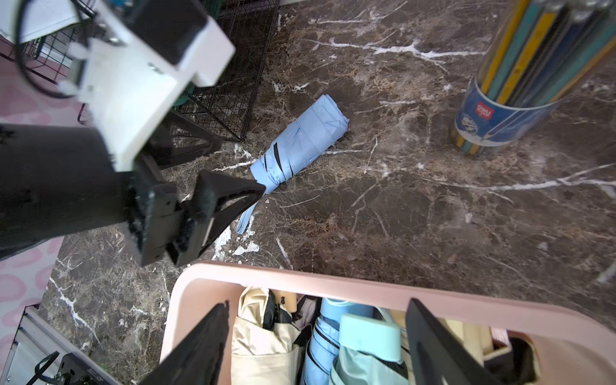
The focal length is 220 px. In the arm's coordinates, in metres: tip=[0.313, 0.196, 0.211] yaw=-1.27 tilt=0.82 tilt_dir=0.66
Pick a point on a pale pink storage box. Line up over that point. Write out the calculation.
Pale pink storage box: pixel (333, 284)
Spot straight below the gripper: (341, 300)
Gap right in the image ≈ -0.005 m
Gap up in the image ≈ 0.010 m
Image right, in the arm's axes = (cos(yaw), sin(yaw)) = (cos(-1.27), sin(-1.27)) = (0.296, -0.955)
Image up, in the arm's axes = (-sin(yaw), cos(yaw)) = (0.955, 0.296)
Move = gap right * image right + gap up * image up = -0.005 * (0.296, -0.955) + 0.010 * (0.955, 0.296) = (0.008, 0.008) m
Goal = tip + move = (0.313, 0.196) + (0.008, 0.008) = (0.321, 0.204) m
Distance to move = sqrt(0.008^2 + 0.008^2) = 0.011 m
Lined up before the move (within 0.02 m)? 0.011 < 0.02, so yes
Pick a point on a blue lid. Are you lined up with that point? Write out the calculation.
Blue lid: pixel (499, 109)
Spot straight below the gripper: (341, 300)
Gap right in the image ≈ 0.129 m
Gap up in the image ≈ 0.138 m
Image right, in the arm's axes = (cos(yaw), sin(yaw)) = (cos(-1.27), sin(-1.27)) = (0.296, -0.955)
Image up, in the arm's axes = (-sin(yaw), cos(yaw)) = (0.955, 0.296)
Move = gap right * image right + gap up * image up = 0.129 * (0.296, -0.955) + 0.138 * (0.955, 0.296) = (0.170, -0.082) m
Goal = tip + move = (0.313, 0.196) + (0.170, -0.082) = (0.483, 0.114) m
Distance to move = sqrt(0.170^2 + (-0.082)^2) = 0.189 m
Lined up (within 0.02 m)? 0.189 >= 0.02, so no
